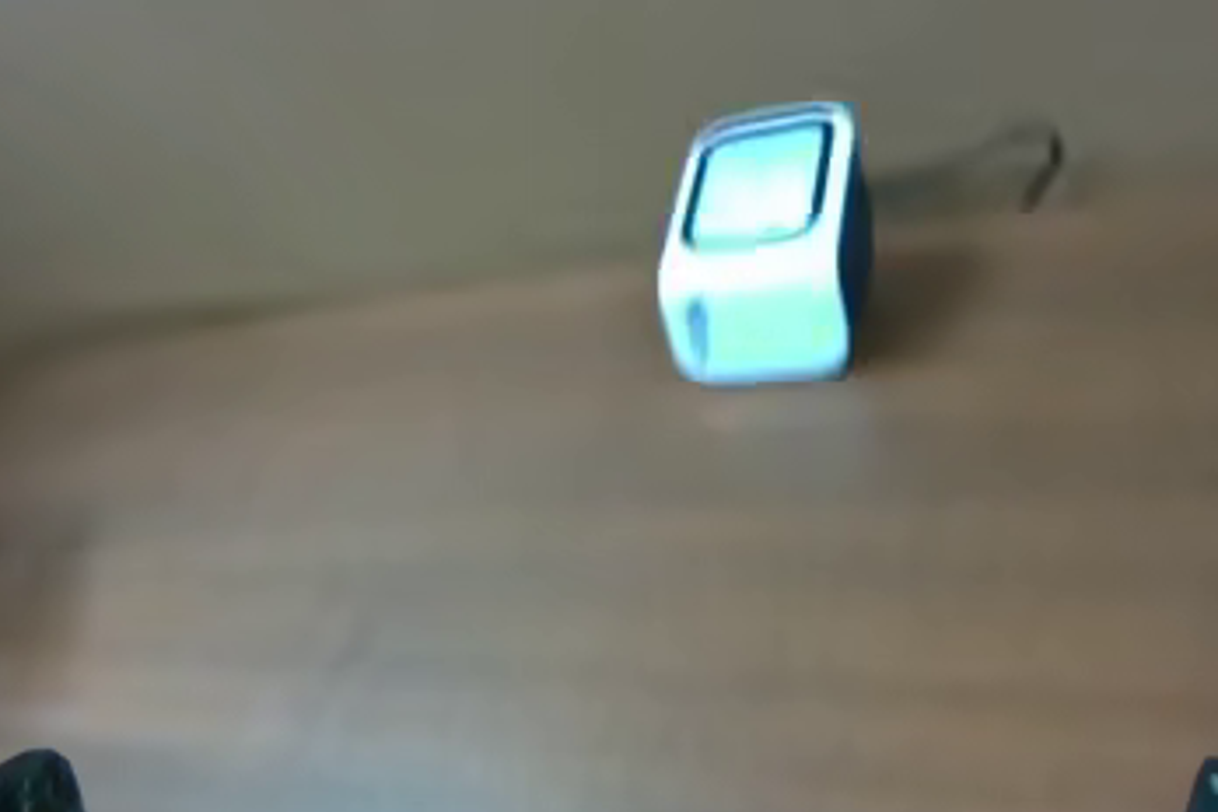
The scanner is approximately 9.7 cm in width.
